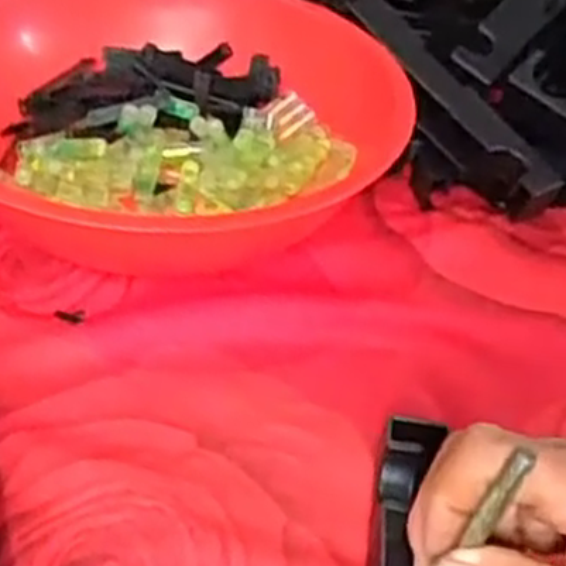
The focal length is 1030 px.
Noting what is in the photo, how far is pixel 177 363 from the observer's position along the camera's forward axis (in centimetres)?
47.8

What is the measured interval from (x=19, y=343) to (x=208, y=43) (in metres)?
0.241

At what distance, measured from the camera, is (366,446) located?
44.5 cm

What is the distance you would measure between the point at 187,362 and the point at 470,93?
0.239 metres

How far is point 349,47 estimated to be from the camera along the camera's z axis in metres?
0.595

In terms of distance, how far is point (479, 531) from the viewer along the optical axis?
0.323 m

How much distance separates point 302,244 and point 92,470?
188mm

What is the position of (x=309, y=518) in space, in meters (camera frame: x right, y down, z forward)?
(0.011, 0.096, 0.416)

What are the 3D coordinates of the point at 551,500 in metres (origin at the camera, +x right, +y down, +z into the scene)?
(0.080, 0.065, 0.307)

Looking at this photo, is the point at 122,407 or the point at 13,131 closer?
the point at 122,407

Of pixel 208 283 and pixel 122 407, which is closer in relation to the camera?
pixel 122 407

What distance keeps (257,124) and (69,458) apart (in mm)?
238

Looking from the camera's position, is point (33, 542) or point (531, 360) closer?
point (33, 542)

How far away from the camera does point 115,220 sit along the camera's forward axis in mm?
431

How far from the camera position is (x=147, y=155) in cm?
57.7

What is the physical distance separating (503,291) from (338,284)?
8.7cm

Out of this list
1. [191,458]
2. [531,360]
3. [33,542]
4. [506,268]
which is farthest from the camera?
[506,268]

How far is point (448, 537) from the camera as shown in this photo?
32.6 cm

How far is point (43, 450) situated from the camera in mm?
430

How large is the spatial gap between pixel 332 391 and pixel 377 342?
0.039m

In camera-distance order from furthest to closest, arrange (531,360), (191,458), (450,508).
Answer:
1. (531,360)
2. (191,458)
3. (450,508)

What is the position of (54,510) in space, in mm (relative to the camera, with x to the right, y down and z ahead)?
(-92, 91, 407)

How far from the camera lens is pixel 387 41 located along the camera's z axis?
0.602m
